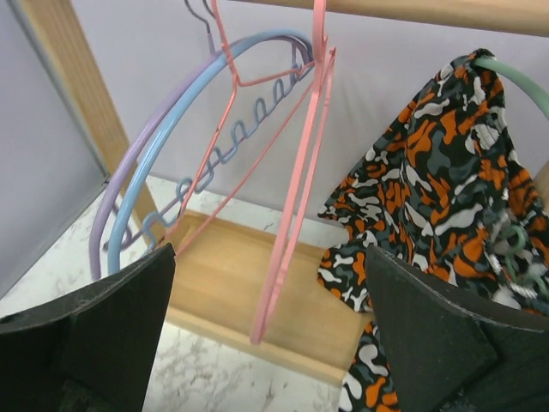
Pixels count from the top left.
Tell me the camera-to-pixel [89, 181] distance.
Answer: 933 millimeters
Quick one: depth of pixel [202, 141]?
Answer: 768 millimeters
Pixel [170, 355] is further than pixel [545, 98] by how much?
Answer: 351 millimeters
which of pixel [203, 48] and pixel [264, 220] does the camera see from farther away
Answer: Pixel [264, 220]
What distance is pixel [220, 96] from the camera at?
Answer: 659 millimeters
